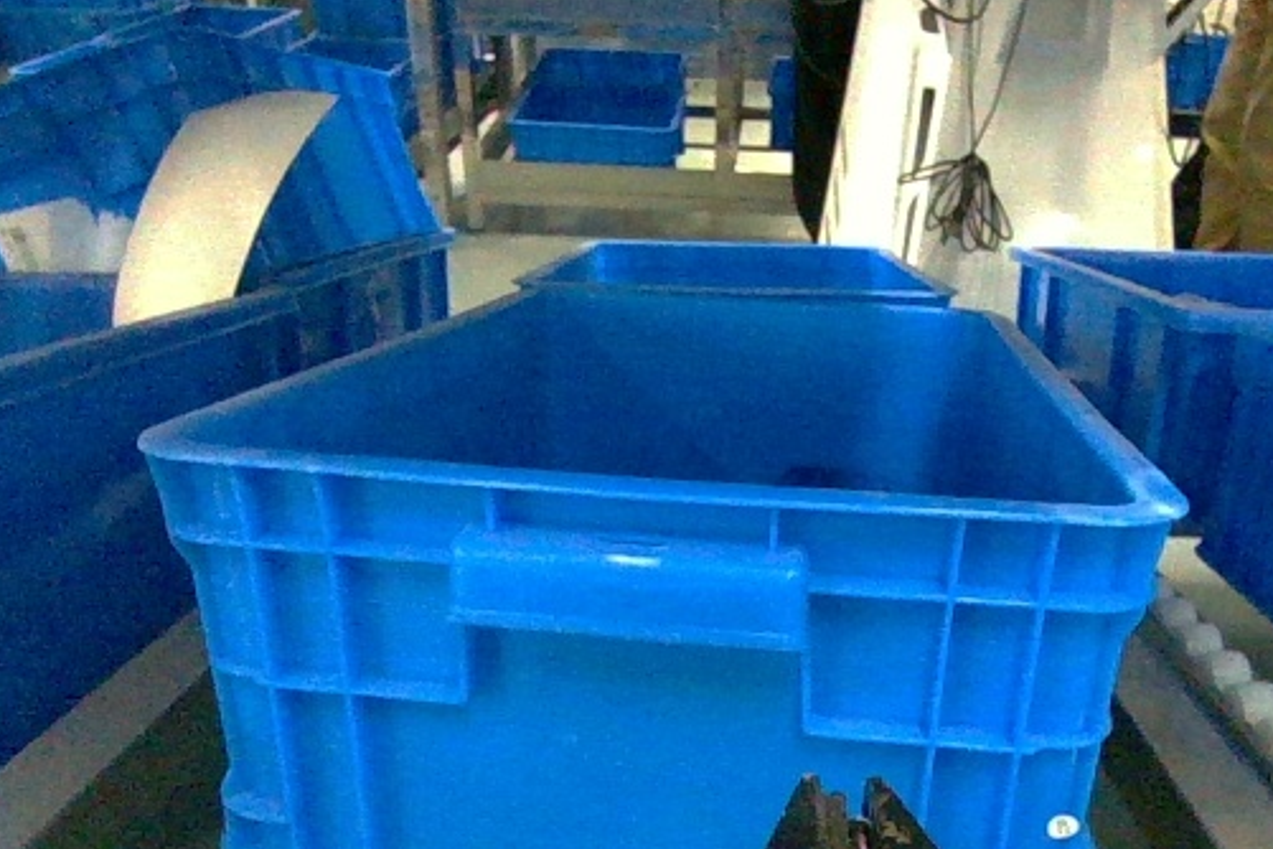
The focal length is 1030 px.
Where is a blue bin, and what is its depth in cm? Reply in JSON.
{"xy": [567, 570], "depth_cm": 28.7}
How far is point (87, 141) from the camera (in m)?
0.676
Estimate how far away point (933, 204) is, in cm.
140.2
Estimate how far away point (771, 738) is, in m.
0.320
